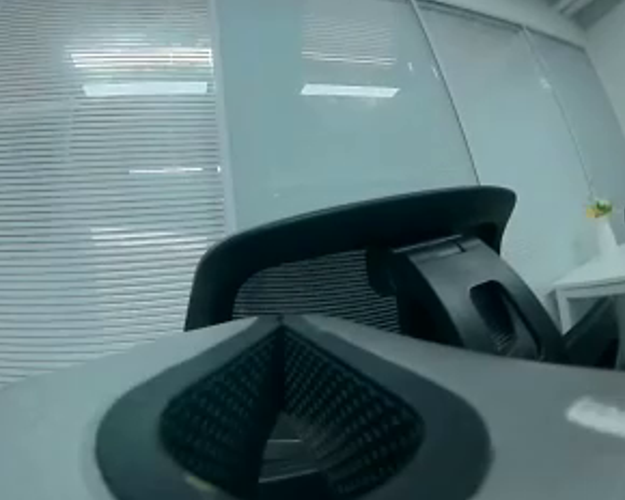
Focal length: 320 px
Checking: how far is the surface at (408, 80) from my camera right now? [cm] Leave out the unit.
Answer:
128.8
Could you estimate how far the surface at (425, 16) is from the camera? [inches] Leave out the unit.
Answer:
55.0
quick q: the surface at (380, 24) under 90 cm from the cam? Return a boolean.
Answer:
False
